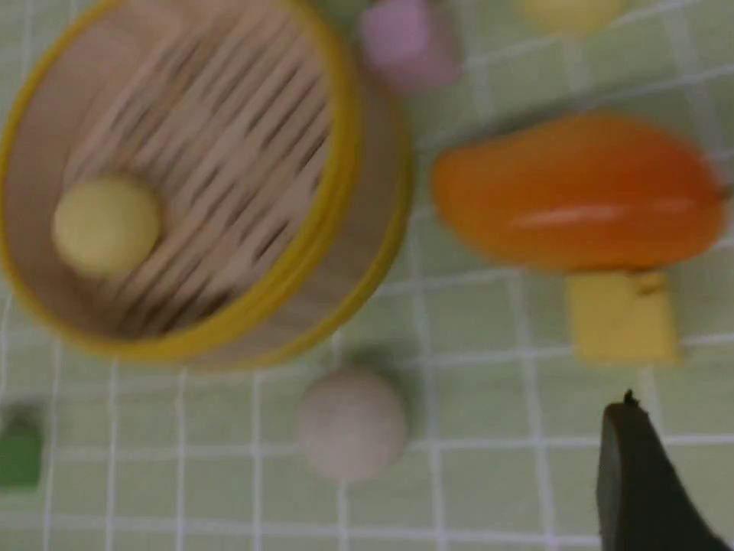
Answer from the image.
Q1. So which is further, pixel (x=251, y=447) or pixel (x=537, y=298)?
A1. That's pixel (x=251, y=447).

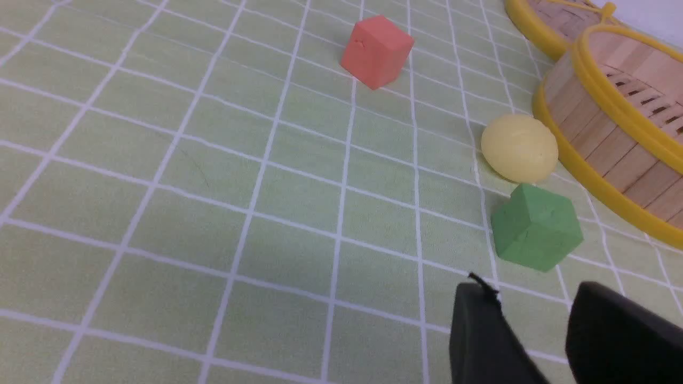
Q2. So which is further, the basket wall @ (x=603, y=138) or pixel (x=264, y=133)?
A2. That's the basket wall @ (x=603, y=138).

